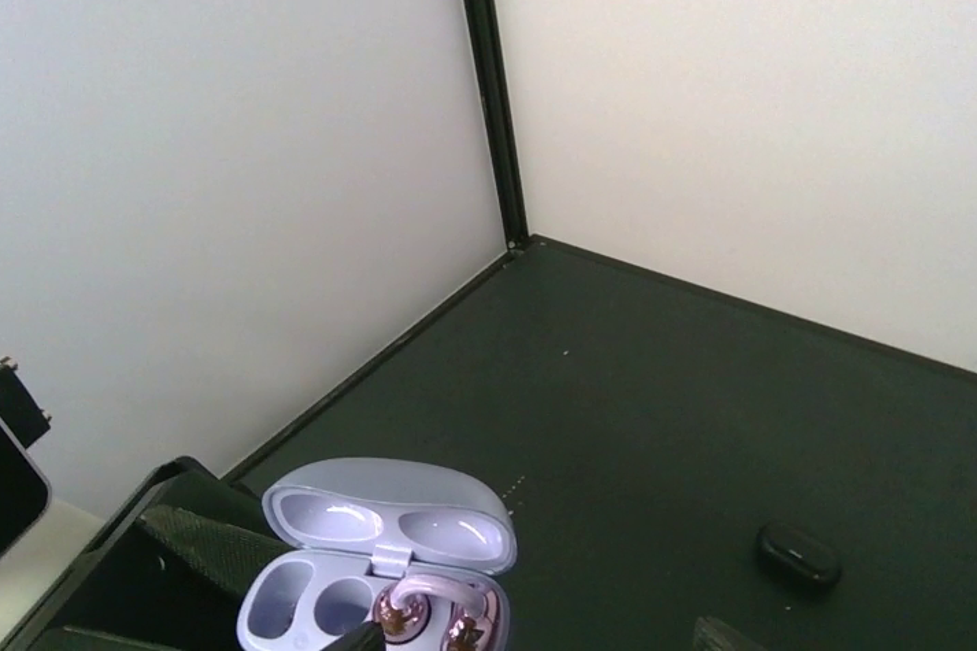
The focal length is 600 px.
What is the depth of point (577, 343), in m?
0.740
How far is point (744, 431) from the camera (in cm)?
60.6
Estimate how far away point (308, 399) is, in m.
0.762
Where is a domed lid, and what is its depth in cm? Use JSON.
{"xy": [395, 510], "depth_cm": 13.7}
